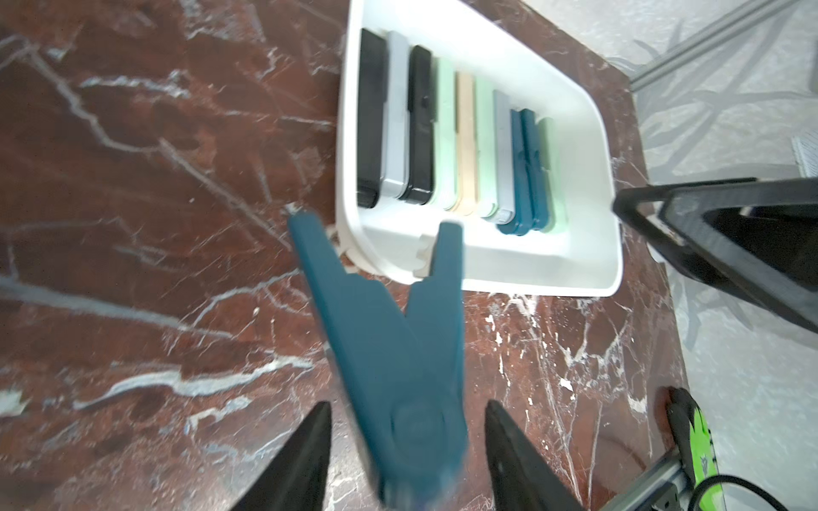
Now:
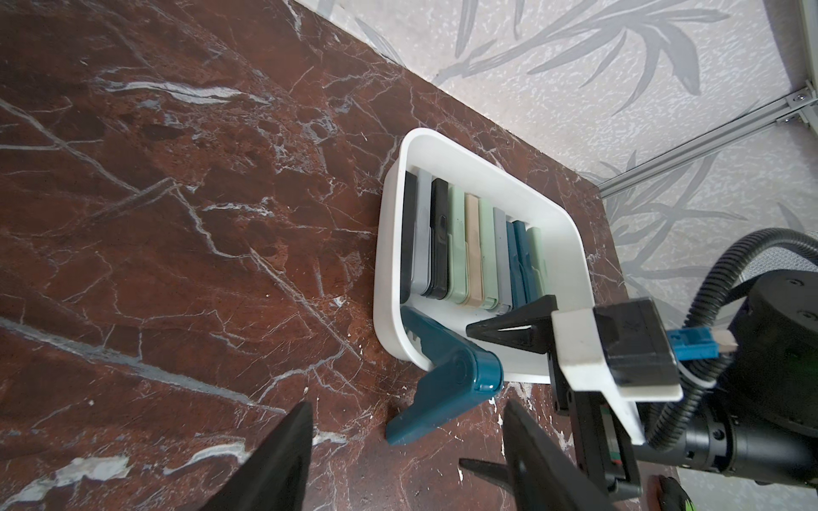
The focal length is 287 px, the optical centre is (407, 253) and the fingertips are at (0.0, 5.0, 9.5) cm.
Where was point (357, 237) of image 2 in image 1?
[313, 129]
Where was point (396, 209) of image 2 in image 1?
[348, 81]
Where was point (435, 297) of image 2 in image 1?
[416, 202]
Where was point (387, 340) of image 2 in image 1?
[351, 251]
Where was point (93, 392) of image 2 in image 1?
out of view
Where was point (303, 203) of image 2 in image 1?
[232, 81]
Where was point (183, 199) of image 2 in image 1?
[45, 69]
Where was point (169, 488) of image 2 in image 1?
[85, 422]
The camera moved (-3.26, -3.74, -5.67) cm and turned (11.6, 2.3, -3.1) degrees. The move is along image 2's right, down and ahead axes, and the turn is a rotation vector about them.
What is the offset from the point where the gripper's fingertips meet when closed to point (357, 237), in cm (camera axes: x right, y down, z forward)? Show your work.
Same point in image 1: (313, 129)
Lens distortion: small, but non-square pixels can throw off triangulation
Estimated depth ≈ 32.0 cm
Right of the camera = (x − centre x) × depth ÷ focal length = (357 − 407) × 32.0 ÷ 287 = -5.6 cm
Down from the camera = (y − centre y) × depth ÷ focal length = (237 − 253) × 32.0 ÷ 287 = -1.8 cm
Offset = (right, down, depth) − fingertips = (-5.6, -1.8, 32.0) − (0.0, 5.0, 9.5) = (-5.6, -6.8, 22.5) cm
Would closing now pinch that exact spot? no
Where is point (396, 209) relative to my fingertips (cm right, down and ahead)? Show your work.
Same point in image 1: (348, 81)
Lens distortion: small
With the camera's turn undone = (348, 81) rotated by (-11.6, -2.3, 3.1) degrees = (349, 148)
Parallax in y = 148 − 209 = -61 px
Pixels from centre = 148 − 253 = -105 px
Depth = (focal length × move down − pixels from centre × move ahead) ÷ parallax = (287 × (-3.74) − (-105) × (-5.67)) ÷ (-61) = (-1073.38 − 595.35) ÷ (-61) = -1668.73 ÷ (-61) = 27.4 cm
Right of the camera ≈ -1.1 cm
Down from the camera ≈ -3.9 cm
Offset = (right, down, depth) − fingertips = (-1.1, -3.9, 27.4) − (0.0, 5.0, 9.5) = (-1.1, -8.9, 17.9) cm
Would closing now pinch that exact spot? no
